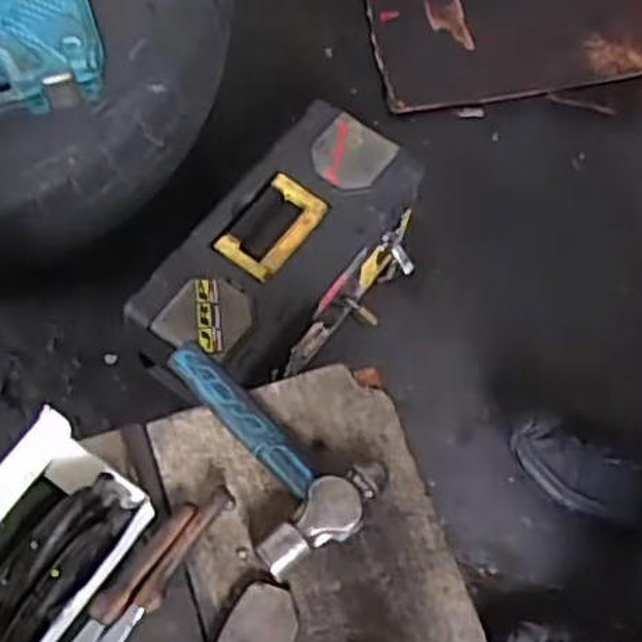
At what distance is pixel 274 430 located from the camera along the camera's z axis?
2.151 feet

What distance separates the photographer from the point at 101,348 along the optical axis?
39.44 inches

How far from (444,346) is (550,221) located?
25.4 centimetres

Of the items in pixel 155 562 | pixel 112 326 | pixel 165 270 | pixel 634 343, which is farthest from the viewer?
pixel 634 343

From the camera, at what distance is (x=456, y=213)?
1139mm

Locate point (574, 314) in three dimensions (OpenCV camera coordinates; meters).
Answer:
(0.334, -0.008, 1.121)

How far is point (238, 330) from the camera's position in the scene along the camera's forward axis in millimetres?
847

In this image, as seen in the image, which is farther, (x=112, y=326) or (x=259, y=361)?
(x=112, y=326)

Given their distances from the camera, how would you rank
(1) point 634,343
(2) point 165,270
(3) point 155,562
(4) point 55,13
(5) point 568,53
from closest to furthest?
(3) point 155,562 < (4) point 55,13 < (2) point 165,270 < (1) point 634,343 < (5) point 568,53

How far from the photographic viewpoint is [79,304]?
1005mm

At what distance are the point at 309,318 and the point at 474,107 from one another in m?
0.488

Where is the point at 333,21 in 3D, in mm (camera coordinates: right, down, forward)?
(17, -439, 1244)

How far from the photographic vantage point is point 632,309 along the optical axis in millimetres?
1130

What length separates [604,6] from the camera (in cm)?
127.1

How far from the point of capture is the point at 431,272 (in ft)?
3.594

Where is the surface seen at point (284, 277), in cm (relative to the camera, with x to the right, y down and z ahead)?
(-3.9, -4.6, 88.6)

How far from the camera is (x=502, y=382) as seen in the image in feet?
3.473

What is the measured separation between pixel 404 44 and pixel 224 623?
91.2cm

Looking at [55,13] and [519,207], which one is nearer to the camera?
[55,13]

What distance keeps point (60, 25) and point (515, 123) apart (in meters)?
0.662

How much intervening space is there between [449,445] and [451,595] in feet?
1.212

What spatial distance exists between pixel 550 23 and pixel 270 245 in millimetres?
634
